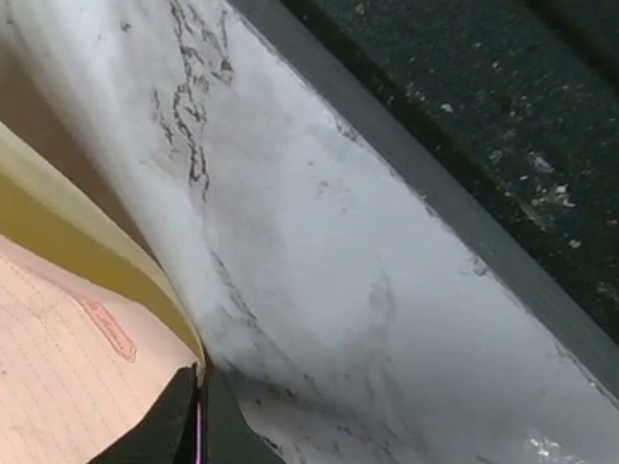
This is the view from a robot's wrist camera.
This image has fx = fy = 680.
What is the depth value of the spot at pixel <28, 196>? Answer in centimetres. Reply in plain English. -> It's about 14.0 centimetres away.
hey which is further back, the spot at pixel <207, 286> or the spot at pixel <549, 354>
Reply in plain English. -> The spot at pixel <207, 286> is further.
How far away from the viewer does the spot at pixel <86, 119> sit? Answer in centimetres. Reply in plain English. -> 13.7 centimetres or so.
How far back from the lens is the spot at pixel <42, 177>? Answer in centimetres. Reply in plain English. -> Roughly 13.7 centimetres from the viewpoint.
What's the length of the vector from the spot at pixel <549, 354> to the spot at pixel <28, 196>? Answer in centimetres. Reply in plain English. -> Straight line: 10.6 centimetres.
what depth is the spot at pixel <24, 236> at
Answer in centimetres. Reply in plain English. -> Around 13.9 centimetres.
